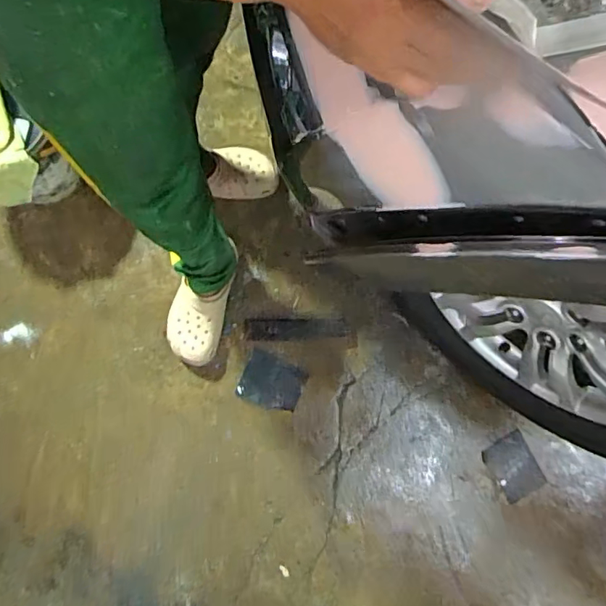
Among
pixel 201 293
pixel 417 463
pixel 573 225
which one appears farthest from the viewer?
pixel 417 463

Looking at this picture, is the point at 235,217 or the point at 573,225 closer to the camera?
the point at 573,225

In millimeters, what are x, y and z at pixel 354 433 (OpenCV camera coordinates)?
(120, 302, 1193)

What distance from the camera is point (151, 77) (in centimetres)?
58.3

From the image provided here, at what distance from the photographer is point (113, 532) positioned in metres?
1.130

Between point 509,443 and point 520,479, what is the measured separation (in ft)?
0.300

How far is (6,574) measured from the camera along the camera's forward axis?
1121mm

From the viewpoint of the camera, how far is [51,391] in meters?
1.139

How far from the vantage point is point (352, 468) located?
1185 mm

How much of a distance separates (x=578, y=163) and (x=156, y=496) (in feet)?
3.544

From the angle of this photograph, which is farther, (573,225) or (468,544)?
(468,544)

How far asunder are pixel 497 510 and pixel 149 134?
1.130 metres

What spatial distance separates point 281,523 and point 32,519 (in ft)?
1.774

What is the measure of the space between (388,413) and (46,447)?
0.766 m

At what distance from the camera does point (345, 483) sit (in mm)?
1178

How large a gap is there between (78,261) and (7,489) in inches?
20.40

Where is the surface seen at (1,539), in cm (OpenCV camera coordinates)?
(-66.5, 52.2, 114.1)

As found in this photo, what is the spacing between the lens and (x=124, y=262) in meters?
1.182

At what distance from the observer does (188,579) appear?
111.5 centimetres

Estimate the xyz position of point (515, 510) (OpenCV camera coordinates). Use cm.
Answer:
(50.9, 49.7, 123.8)

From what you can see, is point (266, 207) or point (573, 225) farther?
point (266, 207)

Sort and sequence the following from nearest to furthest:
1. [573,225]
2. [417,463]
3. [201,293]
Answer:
[573,225] < [201,293] < [417,463]

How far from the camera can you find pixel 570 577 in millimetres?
1235
